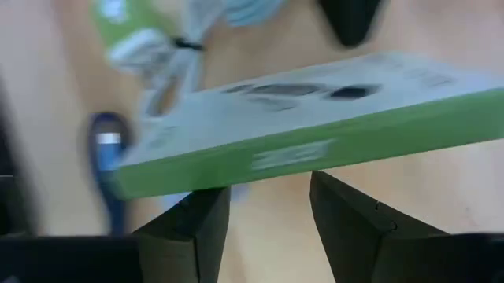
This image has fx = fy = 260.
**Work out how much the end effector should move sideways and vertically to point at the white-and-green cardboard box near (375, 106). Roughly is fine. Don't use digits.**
two centimetres to the right, four centimetres up

